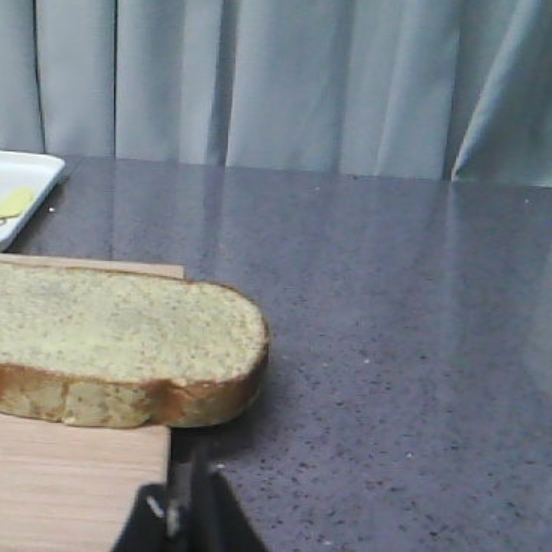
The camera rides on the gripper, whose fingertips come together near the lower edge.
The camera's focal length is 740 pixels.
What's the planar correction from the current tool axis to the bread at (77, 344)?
4.0 cm to the left, 3.2 cm down.
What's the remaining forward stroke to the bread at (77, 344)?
Roughly 16.6 cm.
